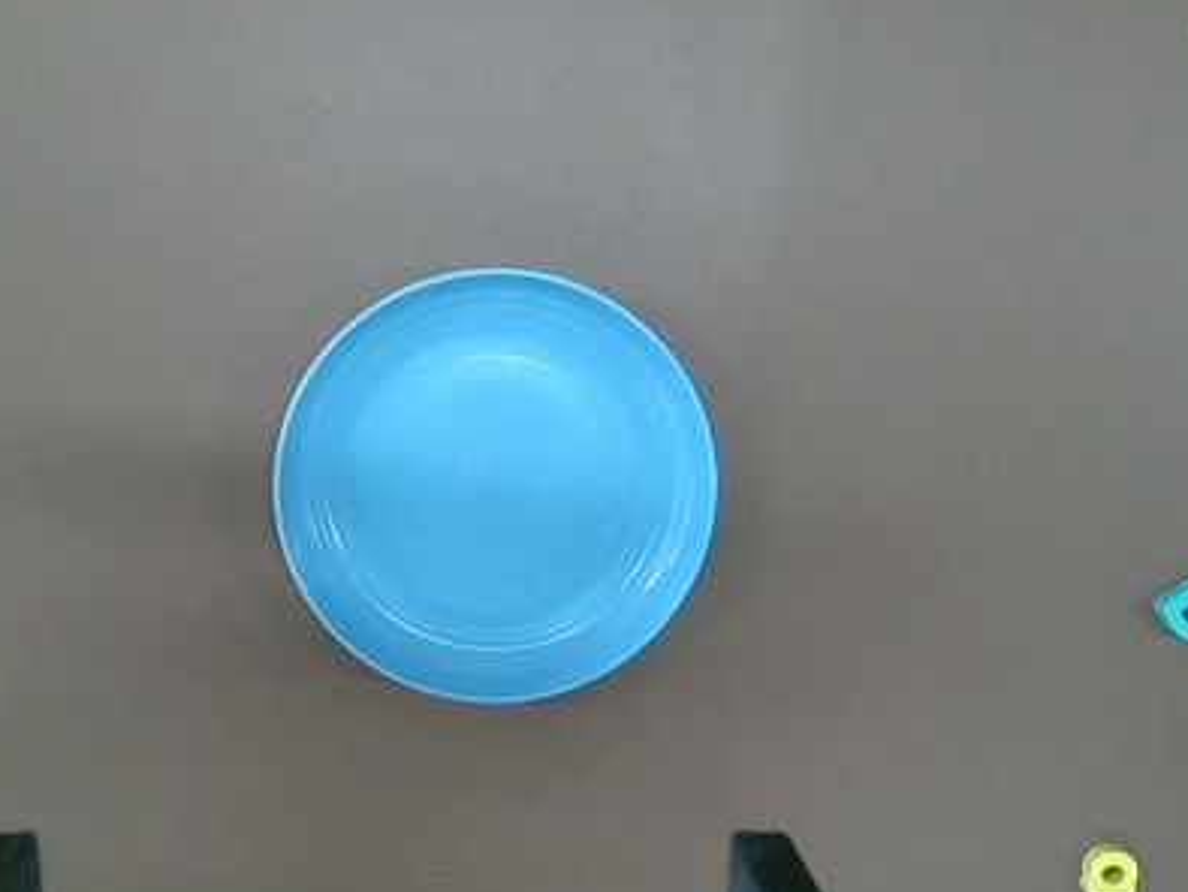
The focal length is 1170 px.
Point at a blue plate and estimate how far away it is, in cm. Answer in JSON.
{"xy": [496, 486], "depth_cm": 53.9}
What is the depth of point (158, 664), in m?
0.558
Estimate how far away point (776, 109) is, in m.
0.522
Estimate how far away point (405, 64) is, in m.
0.519
